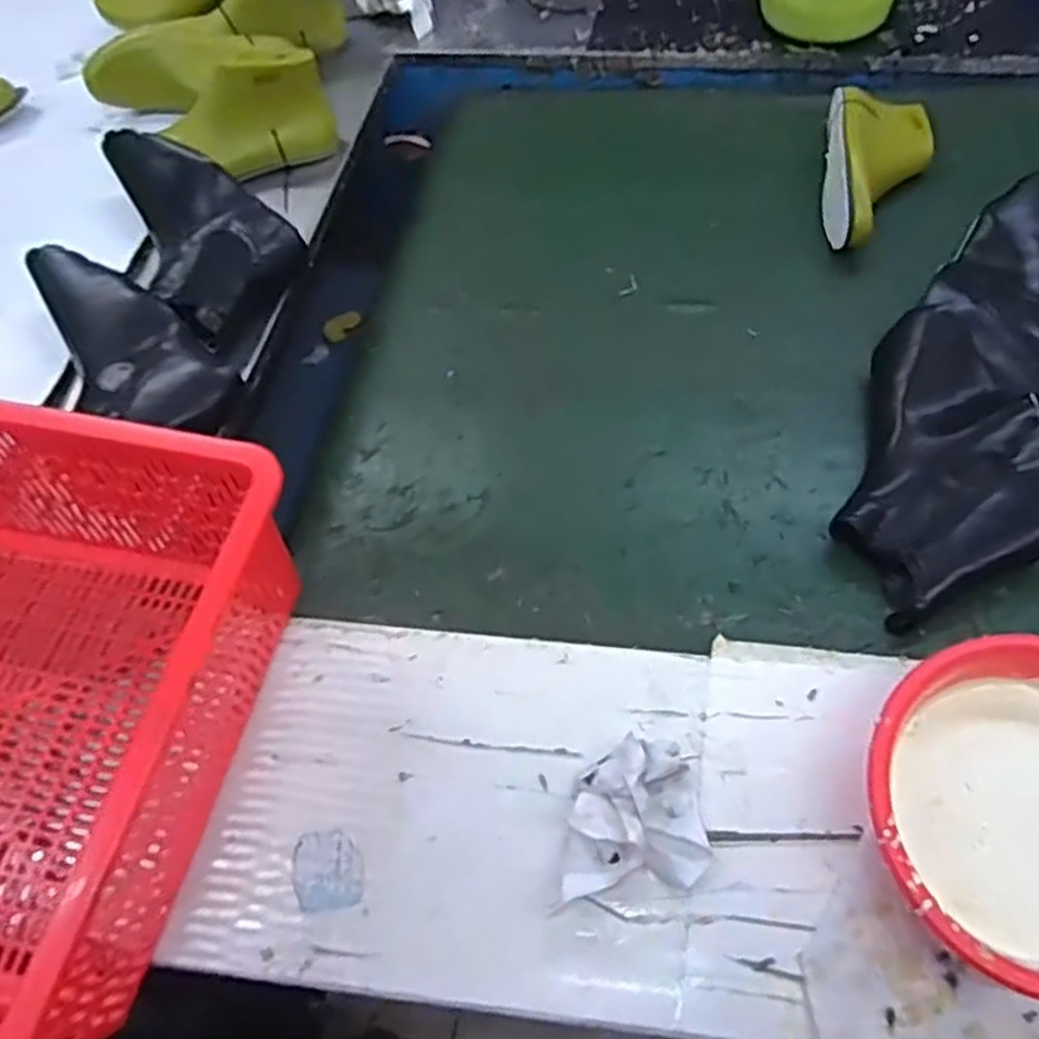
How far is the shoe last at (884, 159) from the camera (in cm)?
81.3
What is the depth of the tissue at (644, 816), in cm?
49.3
